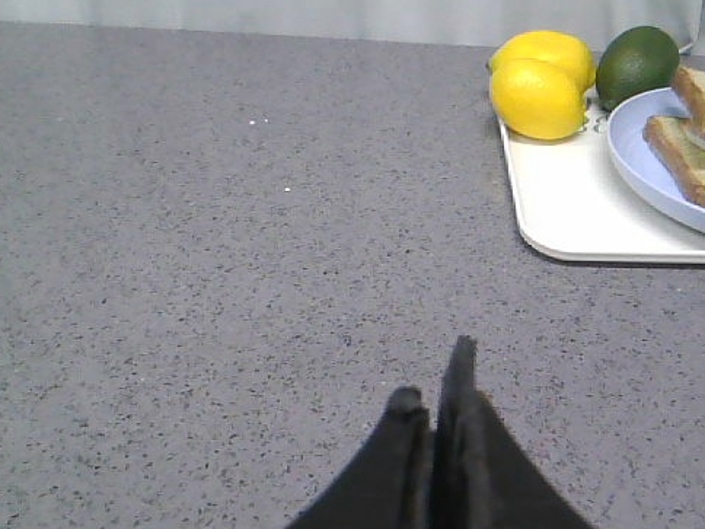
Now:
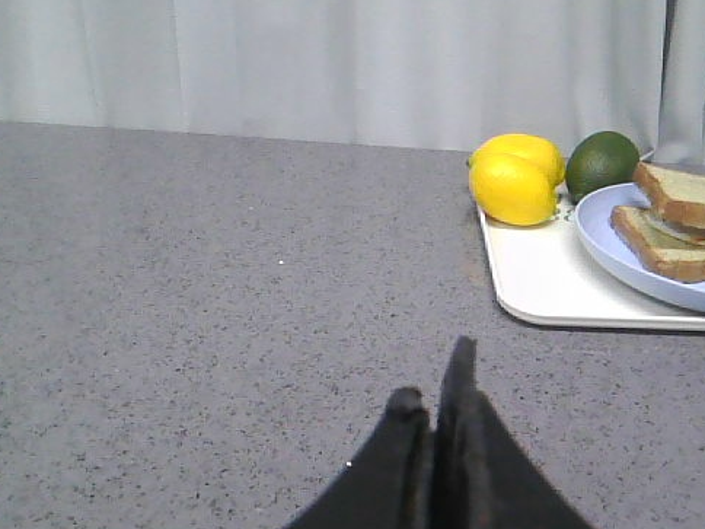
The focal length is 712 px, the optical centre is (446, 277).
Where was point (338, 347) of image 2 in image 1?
[350, 290]
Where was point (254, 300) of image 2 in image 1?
[259, 235]
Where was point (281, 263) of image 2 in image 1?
[287, 190]
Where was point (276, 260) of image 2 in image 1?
[281, 186]
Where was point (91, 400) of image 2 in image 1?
[91, 355]
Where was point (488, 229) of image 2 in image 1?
[510, 146]
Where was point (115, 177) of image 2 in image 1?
[105, 87]
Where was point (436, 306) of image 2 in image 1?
[453, 239]
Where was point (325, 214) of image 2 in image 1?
[333, 129]
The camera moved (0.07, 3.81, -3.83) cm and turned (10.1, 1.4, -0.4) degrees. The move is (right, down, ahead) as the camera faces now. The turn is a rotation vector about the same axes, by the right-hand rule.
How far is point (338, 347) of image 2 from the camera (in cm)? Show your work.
Same point in image 1: (350, 290)
Lens distortion: small
Corrected for the turn = (350, 290) rotated by (-10.1, -1.4, 0.4) degrees = (330, 417)
Parallax in y = 417 - 347 = 70 px
Pixels from centre = 417 - 277 = 140 px
Depth = (focal length * move down - pixels from centre * move ahead) / parallax = (712 * 3.81 - 140 * (-3.83)) / 70 = (2712.72 - (-536.2)) / 70 = 3248.92 / 70 = 46.4 cm
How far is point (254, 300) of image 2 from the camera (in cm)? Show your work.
Same point in image 1: (259, 235)
Lens distortion: small
Corrected for the turn = (259, 235) rotated by (-10.1, -1.4, 0.4) degrees = (239, 360)
Parallax in y = 360 - 300 = 60 px
Pixels from centre = 360 - 277 = 83 px
Depth = (focal length * move down - pixels from centre * move ahead) / parallax = (712 * 3.81 - 83 * (-3.83)) / 60 = (2712.72 - (-317.89)) / 60 = 3030.61 / 60 = 50.5 cm
